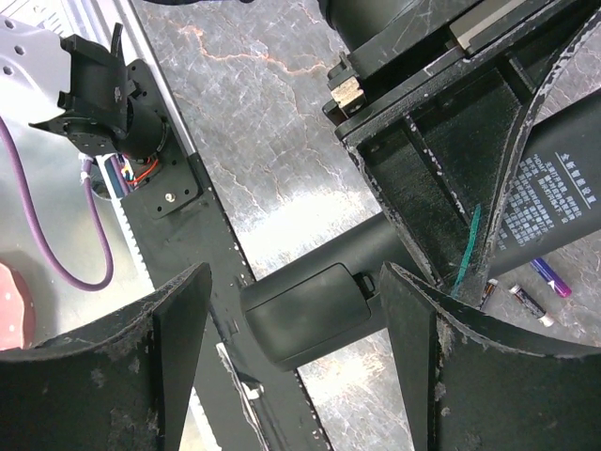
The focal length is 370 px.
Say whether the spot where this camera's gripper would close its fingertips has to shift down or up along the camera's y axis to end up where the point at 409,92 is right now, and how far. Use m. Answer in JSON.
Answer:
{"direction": "up", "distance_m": 0.064}

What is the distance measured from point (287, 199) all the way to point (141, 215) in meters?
0.183

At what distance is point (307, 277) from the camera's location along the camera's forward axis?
0.542ft

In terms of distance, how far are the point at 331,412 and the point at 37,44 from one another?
0.399 m

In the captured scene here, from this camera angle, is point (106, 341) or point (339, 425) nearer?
point (106, 341)

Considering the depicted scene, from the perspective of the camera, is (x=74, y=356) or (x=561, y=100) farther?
(x=561, y=100)

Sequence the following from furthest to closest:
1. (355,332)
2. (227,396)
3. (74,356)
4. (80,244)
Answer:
(80,244) > (227,396) > (355,332) > (74,356)

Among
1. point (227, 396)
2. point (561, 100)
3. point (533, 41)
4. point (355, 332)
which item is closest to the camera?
point (533, 41)

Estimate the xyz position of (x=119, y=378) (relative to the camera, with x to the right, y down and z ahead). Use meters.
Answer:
(-0.036, 0.031, 0.074)

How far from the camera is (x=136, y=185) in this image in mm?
440

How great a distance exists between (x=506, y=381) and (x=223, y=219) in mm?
371

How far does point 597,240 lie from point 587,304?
2.23 inches

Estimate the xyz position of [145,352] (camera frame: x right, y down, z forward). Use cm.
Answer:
(-3.6, 3.0, 8.6)

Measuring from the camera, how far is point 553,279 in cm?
31.2

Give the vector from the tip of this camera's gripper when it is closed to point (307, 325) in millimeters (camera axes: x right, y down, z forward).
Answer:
(6, 27, 17)

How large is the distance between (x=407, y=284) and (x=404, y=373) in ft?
0.096

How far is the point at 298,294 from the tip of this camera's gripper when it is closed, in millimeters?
21

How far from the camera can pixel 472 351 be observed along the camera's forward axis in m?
0.073

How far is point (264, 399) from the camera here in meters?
0.380

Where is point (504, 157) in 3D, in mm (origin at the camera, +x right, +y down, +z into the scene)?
(75, -25, 132)

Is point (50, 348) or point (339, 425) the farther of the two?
point (339, 425)

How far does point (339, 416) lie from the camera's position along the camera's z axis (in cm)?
36.0

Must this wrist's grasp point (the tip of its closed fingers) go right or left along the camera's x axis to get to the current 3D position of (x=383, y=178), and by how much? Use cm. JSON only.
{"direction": "right", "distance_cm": 3.5}

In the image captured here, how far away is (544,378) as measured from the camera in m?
0.052

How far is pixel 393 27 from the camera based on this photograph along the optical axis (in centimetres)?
11.8

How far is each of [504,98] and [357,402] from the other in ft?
1.031

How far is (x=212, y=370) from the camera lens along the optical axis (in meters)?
0.396
